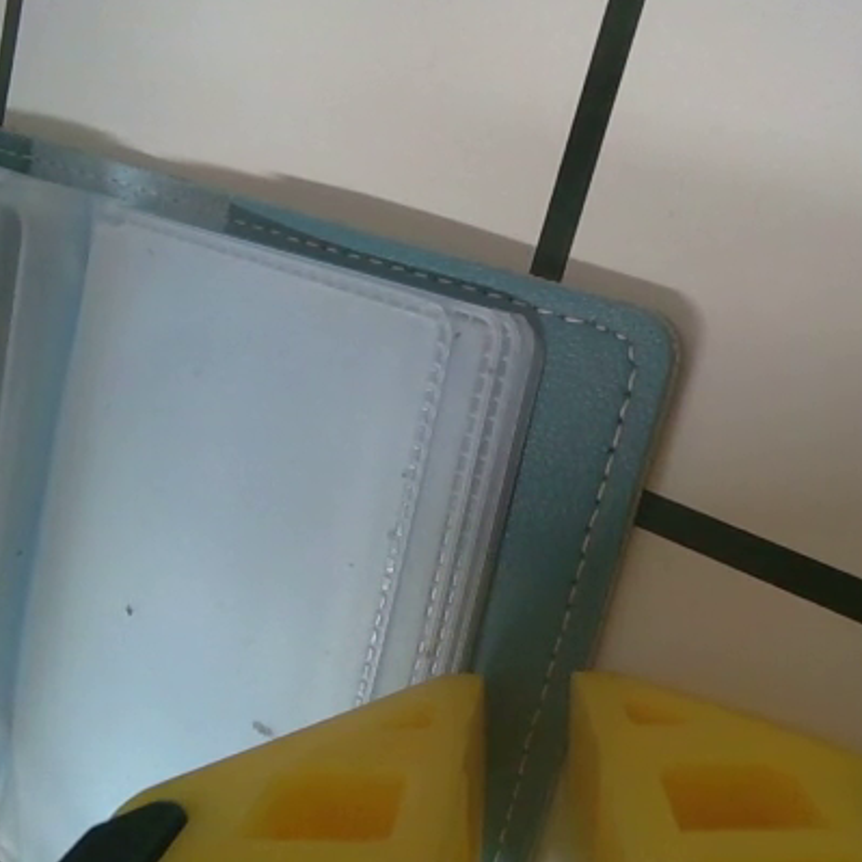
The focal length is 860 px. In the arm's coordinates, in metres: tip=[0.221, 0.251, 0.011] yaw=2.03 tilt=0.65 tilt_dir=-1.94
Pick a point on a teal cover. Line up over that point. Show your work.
Teal cover: pixel (580, 500)
Where the gripper would land: (532, 715)
Gap right in the image ≈ 0.007 m
Gap up in the image ≈ 0.023 m
Image right, in the arm's axes = (cos(yaw), sin(yaw)) = (cos(2.03), sin(2.03)) = (-0.443, 0.896)
Image up, in the arm's axes = (-sin(yaw), cos(yaw)) = (-0.896, -0.443)
Move = gap right × image right + gap up × image up = 0.007 × (-0.443, 0.896) + 0.023 × (-0.896, -0.443) = (-0.024, -0.004) m
Target = tip + move = (0.221, 0.251) + (-0.024, -0.004) = (0.197, 0.247) m
Distance to move = √((-0.024)² + (-0.004)²) = 0.024 m
Already lined up (within 0.02 m)? 0.024 ≥ 0.02, so no
